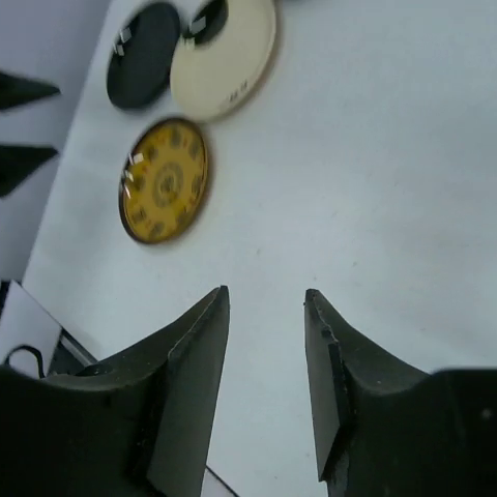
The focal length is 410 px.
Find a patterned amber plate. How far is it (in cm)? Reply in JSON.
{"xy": [166, 170], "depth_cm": 47.7}
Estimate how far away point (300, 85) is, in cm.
38.1
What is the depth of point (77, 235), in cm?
58.7
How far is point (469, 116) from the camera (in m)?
0.28
